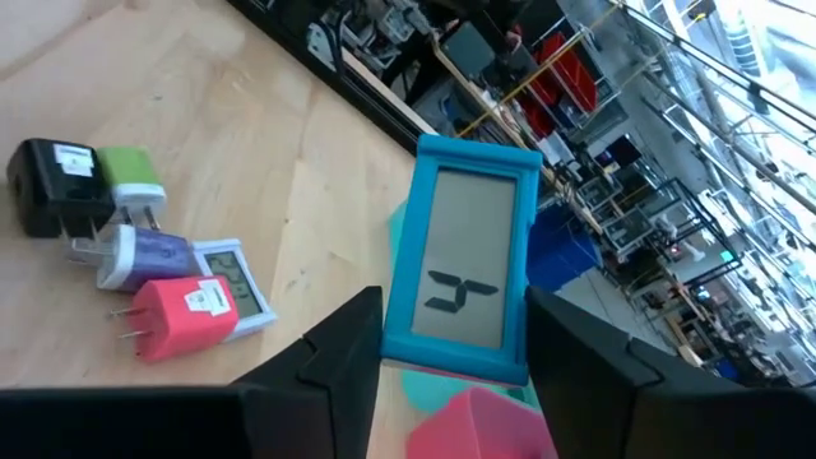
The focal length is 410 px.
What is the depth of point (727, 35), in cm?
399.1
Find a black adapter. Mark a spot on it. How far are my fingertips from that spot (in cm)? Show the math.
Where the fingertips would meet: pixel (449, 303), depth ≈ 10.9 cm
Black adapter: pixel (58, 184), depth ≈ 19.2 cm
Forward = object depth − fingertip depth = 19.2 − 10.9 = 8.3 cm
Right of the fingertips ≈ -17.6 cm
Down from the fingertips ≈ -4.1 cm
Distance = √(forward² + right² + down²) = √(8.3² + (-17.6)² + (-4.1)²) = 19.9 cm
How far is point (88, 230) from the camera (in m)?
0.206
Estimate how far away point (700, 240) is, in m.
4.576
